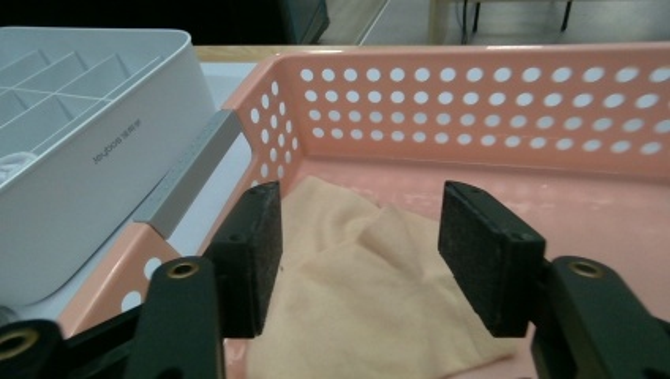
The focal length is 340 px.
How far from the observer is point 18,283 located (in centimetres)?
20.1

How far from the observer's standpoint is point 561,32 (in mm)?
1670

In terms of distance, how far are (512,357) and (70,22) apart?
1.47 m

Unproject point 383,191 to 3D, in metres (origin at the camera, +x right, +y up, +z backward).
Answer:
(0.034, -0.002, -0.237)

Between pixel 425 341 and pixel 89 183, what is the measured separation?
225 millimetres

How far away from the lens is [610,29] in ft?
5.35

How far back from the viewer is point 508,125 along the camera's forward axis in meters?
0.22

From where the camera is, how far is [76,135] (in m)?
0.21

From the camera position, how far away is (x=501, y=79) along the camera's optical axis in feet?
0.65

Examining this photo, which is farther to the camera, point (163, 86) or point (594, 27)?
point (594, 27)

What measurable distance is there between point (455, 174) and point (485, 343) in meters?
0.12

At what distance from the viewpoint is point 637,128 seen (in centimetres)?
19.7

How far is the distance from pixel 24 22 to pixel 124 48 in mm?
1018

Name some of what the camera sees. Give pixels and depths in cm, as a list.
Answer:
- pink perforated basket [489,101]: 20.9 cm
- pale peach cloth [372,291]: 17.8 cm
- box wall [87,172]: 22.0 cm

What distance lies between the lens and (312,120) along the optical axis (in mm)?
254

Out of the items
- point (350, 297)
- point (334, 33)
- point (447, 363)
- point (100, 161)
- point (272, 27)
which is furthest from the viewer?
point (334, 33)

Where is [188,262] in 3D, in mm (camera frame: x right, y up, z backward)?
(-28, -14, -67)

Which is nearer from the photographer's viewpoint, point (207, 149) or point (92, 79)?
point (207, 149)
